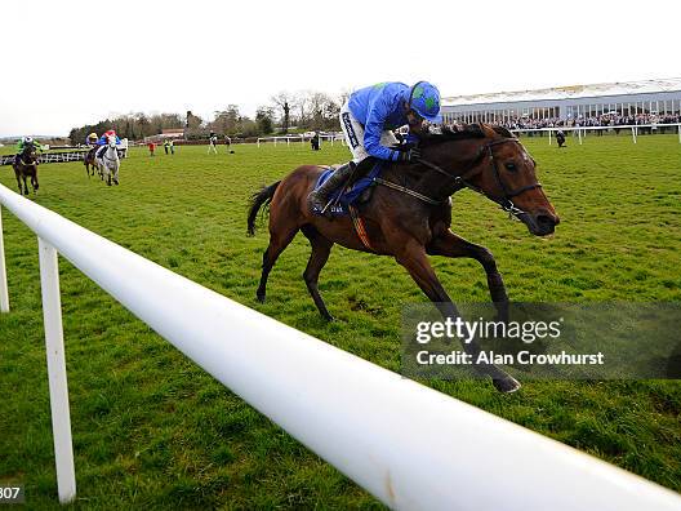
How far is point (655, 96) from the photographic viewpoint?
4810 centimetres

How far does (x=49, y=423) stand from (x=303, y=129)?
75.2m

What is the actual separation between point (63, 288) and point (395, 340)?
3958mm

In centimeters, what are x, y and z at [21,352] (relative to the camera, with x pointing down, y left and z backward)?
(75, 246, -402)

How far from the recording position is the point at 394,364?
3786mm

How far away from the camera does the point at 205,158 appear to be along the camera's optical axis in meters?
31.6

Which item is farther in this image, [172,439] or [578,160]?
[578,160]

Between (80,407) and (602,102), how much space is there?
2193 inches

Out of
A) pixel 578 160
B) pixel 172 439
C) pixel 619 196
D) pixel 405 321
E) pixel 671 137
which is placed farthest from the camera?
pixel 671 137

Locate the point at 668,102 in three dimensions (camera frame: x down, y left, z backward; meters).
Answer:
(-13.70, -29.41, -47.84)

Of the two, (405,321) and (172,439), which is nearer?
(172,439)

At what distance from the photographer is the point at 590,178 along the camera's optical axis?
1346cm

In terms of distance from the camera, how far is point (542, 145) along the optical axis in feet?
89.3

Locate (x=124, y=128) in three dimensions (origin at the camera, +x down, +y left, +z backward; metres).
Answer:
(-18.31, 31.13, -75.34)

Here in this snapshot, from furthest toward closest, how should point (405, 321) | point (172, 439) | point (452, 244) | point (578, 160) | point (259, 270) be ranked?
1. point (578, 160)
2. point (259, 270)
3. point (405, 321)
4. point (452, 244)
5. point (172, 439)

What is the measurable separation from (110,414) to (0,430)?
57cm

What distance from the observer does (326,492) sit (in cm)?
242

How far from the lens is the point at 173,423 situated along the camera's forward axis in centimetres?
307

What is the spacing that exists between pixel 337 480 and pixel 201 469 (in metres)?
0.68

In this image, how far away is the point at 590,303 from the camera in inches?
192

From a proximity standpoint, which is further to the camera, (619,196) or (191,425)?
(619,196)

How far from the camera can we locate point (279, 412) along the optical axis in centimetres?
63

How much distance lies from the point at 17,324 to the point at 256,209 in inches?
97.3
